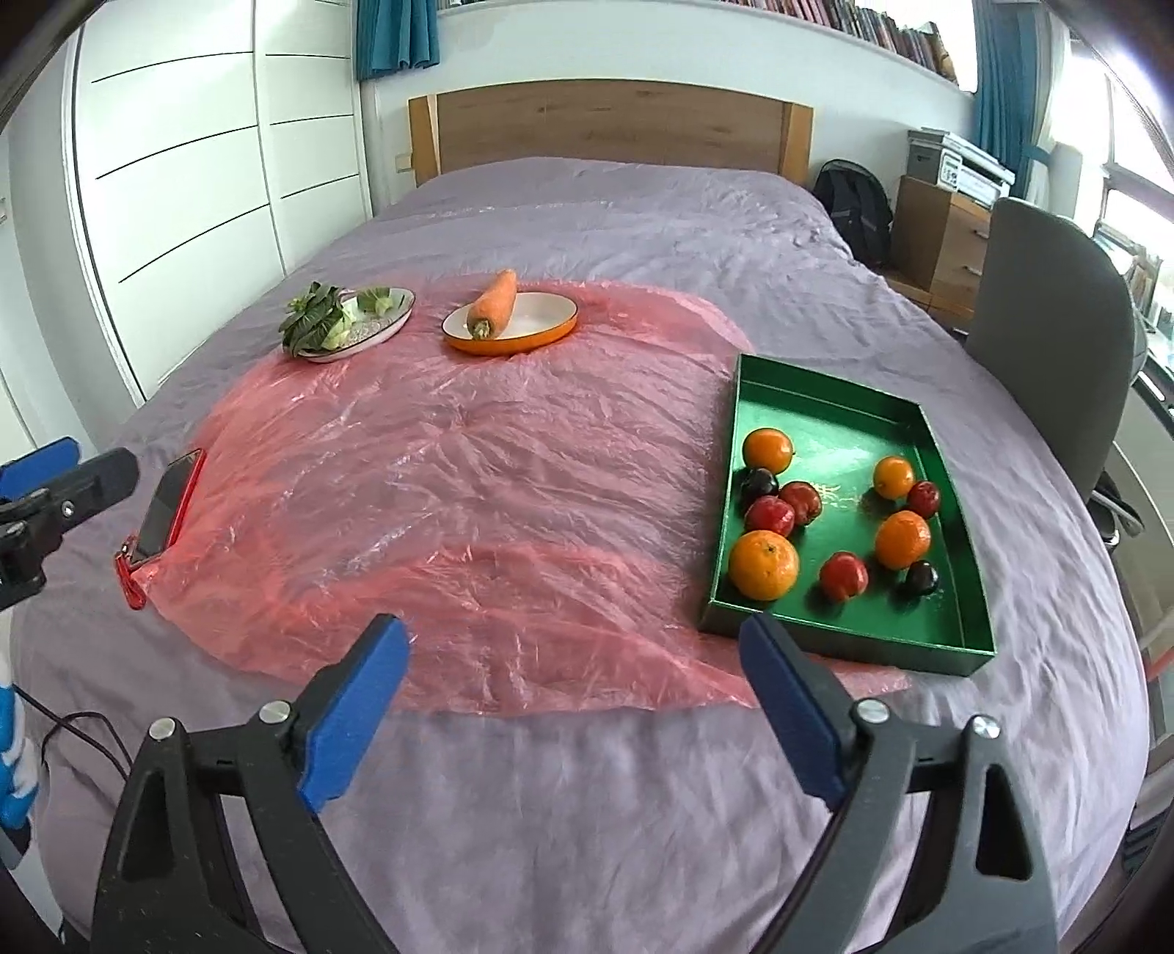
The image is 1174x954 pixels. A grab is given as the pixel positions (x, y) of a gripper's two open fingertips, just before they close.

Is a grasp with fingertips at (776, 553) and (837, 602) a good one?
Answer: No

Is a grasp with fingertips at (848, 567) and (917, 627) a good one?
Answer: No

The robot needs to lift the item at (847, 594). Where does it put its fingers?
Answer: [[808, 560], [867, 608]]

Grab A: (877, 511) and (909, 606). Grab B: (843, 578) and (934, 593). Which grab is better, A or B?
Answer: A

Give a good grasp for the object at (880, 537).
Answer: [[857, 555], [941, 569]]

